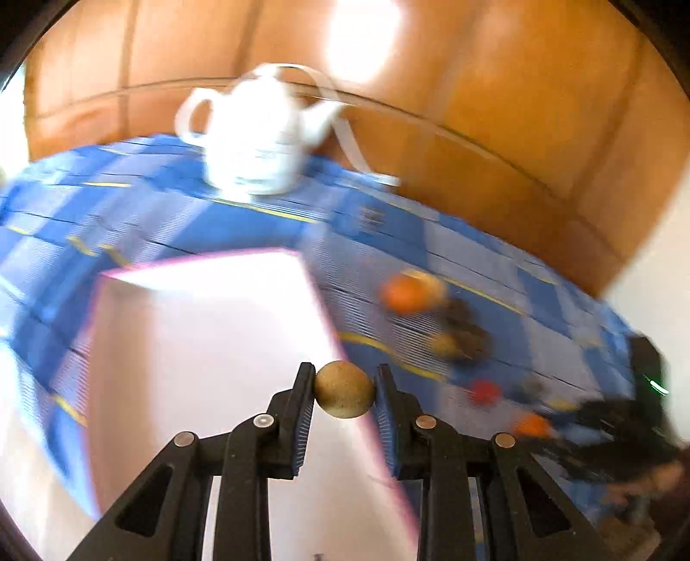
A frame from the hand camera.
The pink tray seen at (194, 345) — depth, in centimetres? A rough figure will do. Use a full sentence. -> In this image, the depth of the pink tray seen at (194, 345) is roughly 19 centimetres.
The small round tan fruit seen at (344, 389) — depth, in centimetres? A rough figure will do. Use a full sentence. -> In this image, the depth of the small round tan fruit seen at (344, 389) is roughly 10 centimetres.
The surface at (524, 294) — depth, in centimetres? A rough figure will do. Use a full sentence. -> In this image, the depth of the surface at (524, 294) is roughly 39 centimetres.
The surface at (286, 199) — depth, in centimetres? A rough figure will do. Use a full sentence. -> In this image, the depth of the surface at (286, 199) is roughly 36 centimetres.
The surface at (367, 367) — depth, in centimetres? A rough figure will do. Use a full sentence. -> In this image, the depth of the surface at (367, 367) is roughly 20 centimetres.
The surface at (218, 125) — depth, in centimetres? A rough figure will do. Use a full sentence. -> In this image, the depth of the surface at (218, 125) is roughly 27 centimetres.
